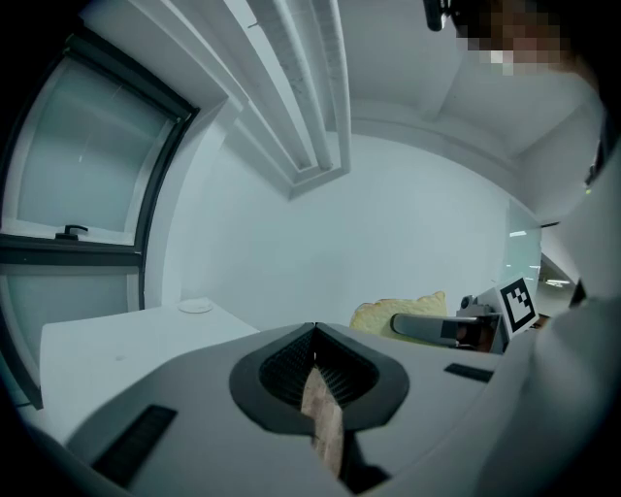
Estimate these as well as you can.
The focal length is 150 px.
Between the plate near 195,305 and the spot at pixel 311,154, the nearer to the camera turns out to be the plate near 195,305.
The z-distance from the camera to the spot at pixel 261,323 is 121.9 centimeters.
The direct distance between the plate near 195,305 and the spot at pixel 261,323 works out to 76.3 centimeters.
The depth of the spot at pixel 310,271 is 119.0 centimeters.
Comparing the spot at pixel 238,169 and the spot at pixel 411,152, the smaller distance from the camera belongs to the spot at pixel 238,169.
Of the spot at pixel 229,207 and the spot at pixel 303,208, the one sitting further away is the spot at pixel 303,208.
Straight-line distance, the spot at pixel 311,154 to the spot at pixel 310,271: 108.3 centimeters.
